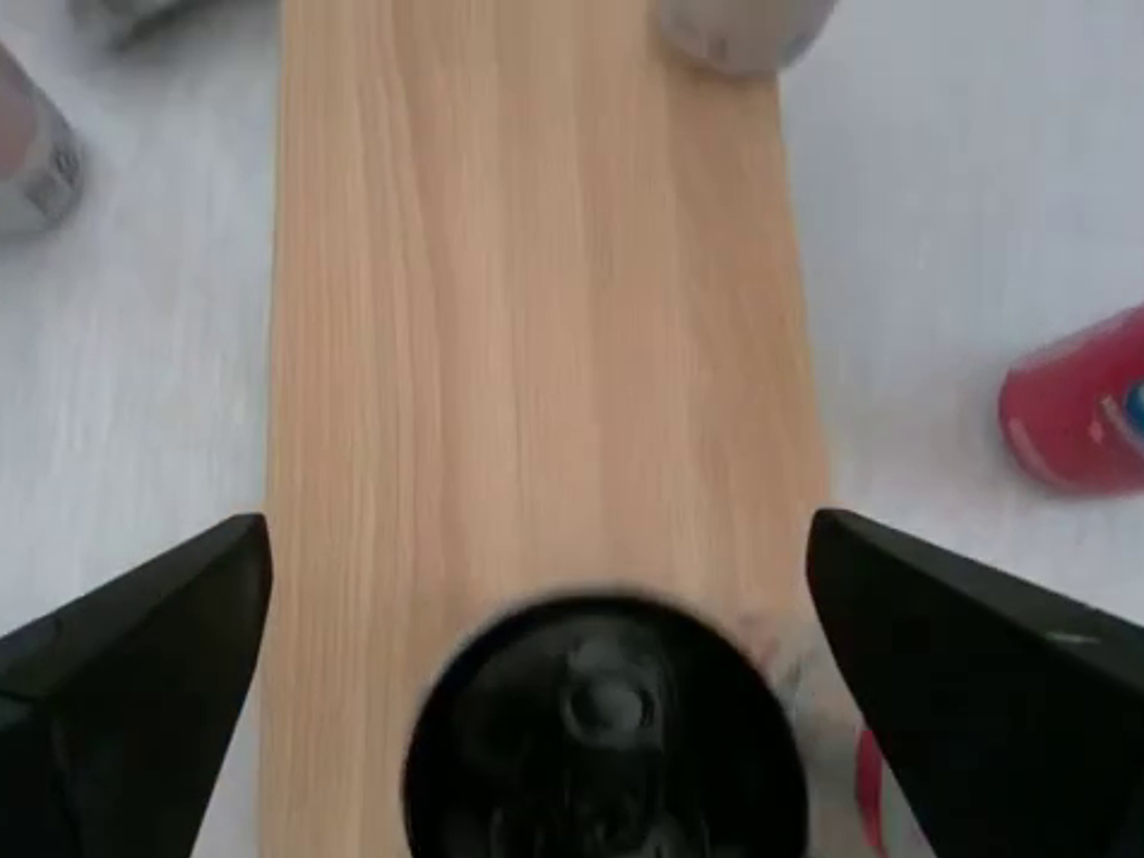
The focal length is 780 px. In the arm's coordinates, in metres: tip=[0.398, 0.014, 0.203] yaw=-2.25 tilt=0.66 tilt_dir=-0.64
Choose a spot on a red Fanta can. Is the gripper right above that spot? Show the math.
Red Fanta can: at (1118, 404)
Where the gripper would land: (510, 631)
Offset right in the picture ≈ 0.201 m
Offset up in the picture ≈ 0.069 m
Picture right, in the arm's axes = (cos(yaw), sin(yaw)) = (cos(-2.25), sin(-2.25)) = (-0.628, -0.778)
Picture up, in the arm's axes = (-sin(yaw), cos(yaw)) = (0.778, -0.628)
Move = offset right × picture right + offset up × picture up = 0.201 × (-0.628, -0.778) + 0.069 × (0.778, -0.628) = (-0.073, -0.200) m
New position = tip + move = (0.398, 0.014) + (-0.073, -0.200) = (0.325, -0.186) m
Distance to move = √((-0.073)² + (-0.200)²) = 0.213 m
Lined up (within 0.02 m)? 0.213 ≥ 0.02, so no
